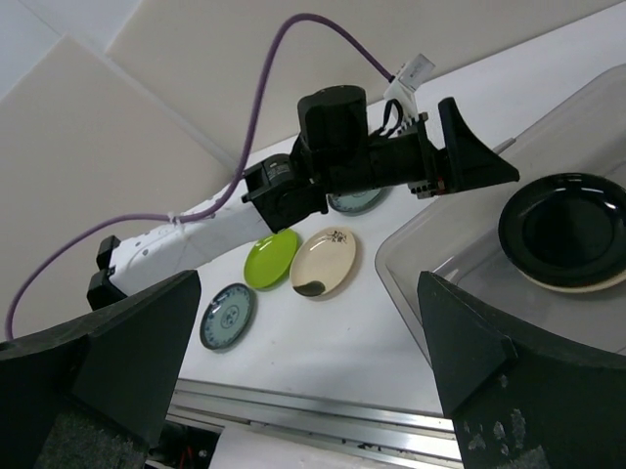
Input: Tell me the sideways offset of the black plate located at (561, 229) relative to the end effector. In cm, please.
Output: Right by 30.2 cm.
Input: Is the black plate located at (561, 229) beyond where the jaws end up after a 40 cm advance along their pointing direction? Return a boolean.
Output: False
